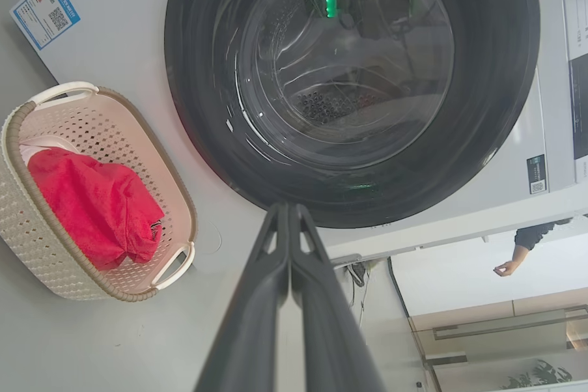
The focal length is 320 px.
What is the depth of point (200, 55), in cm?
36.8
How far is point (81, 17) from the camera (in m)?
0.39
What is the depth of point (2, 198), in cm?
27.8
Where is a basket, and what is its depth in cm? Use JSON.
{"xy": [92, 118], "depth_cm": 39.0}
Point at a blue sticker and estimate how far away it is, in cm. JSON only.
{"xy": [46, 14], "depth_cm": 39.8}
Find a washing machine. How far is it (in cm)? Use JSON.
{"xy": [374, 73], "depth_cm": 39.8}
